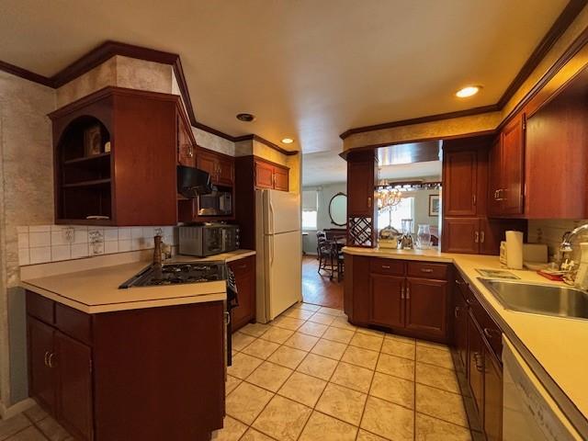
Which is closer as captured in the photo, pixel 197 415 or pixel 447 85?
pixel 197 415

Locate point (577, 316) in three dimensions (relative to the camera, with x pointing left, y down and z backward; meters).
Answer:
(-1.55, 0.53, -1.37)

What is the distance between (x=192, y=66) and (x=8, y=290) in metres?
1.89

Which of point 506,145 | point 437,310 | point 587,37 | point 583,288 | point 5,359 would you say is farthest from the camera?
point 437,310

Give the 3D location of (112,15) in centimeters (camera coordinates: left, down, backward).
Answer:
(89, -101, -122)

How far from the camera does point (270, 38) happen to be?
139 centimetres

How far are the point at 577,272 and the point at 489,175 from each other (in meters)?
1.29

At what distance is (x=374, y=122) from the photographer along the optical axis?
2.64 metres

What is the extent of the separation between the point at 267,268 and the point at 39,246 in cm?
197

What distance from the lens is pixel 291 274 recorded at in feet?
11.2

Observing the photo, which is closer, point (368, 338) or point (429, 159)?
point (368, 338)

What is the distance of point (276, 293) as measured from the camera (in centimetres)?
309

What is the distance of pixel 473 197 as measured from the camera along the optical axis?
8.34 feet

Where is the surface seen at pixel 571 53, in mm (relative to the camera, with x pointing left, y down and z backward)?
(-1262, -757, -1133)

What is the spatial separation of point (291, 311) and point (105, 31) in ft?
10.5

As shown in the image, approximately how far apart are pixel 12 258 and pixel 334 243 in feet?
15.1

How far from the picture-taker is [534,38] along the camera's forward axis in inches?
54.4

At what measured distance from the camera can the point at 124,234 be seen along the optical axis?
2215 millimetres

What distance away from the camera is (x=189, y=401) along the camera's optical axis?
1358 millimetres

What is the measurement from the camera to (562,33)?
1.29m

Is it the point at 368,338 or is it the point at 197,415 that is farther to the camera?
the point at 368,338

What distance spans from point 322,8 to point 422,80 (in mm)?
1017

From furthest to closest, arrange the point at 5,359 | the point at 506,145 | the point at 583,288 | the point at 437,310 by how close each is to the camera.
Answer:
1. the point at 437,310
2. the point at 506,145
3. the point at 5,359
4. the point at 583,288
